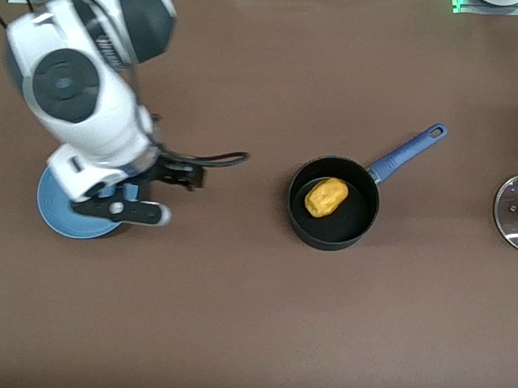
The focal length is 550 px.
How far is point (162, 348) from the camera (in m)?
1.01
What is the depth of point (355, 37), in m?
1.23
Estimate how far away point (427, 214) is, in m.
1.10
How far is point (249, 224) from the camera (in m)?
1.09
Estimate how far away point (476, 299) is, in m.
1.04
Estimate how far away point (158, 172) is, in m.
0.71
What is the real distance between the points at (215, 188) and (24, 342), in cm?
45.6
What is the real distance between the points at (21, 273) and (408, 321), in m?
0.74
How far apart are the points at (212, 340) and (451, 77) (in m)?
0.74
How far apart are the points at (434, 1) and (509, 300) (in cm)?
68.1
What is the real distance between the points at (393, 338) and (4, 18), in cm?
108.3
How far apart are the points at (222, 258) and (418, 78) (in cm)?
57.2
